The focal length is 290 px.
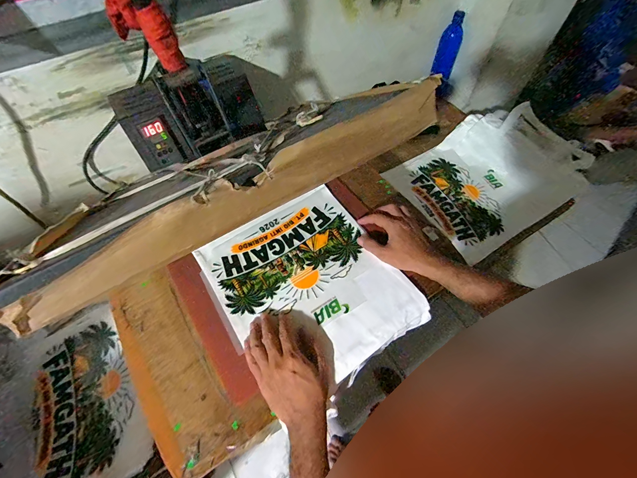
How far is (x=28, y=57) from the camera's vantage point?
499 mm

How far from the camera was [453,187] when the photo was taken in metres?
0.801

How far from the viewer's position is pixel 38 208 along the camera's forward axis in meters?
0.684

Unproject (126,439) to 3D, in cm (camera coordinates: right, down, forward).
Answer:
(-36.0, 37.4, 54.2)

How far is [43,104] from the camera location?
552 millimetres

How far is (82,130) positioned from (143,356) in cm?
49.9

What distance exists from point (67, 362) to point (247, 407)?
44.8 centimetres

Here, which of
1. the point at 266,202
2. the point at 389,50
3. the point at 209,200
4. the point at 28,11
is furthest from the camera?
the point at 389,50

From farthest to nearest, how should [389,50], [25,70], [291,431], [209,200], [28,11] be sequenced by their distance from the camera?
[389,50] > [25,70] > [28,11] > [291,431] > [209,200]

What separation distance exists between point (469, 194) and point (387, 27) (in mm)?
514

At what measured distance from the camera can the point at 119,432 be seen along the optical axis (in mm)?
546

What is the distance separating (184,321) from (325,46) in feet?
2.426

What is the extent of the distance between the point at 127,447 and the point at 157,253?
511 mm

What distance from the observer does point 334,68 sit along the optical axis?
81.6 centimetres

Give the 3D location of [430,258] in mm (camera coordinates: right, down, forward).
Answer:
(180, 32, 468)

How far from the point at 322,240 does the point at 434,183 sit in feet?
1.428

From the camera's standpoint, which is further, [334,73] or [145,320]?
[334,73]

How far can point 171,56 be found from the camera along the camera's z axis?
1.172 feet

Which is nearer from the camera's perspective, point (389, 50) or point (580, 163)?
point (580, 163)

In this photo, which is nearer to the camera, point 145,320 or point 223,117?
point 145,320

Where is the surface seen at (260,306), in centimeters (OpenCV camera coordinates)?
(-10.0, 11.6, 50.0)

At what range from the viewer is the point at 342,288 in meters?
0.507

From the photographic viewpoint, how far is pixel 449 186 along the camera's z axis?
0.802 metres
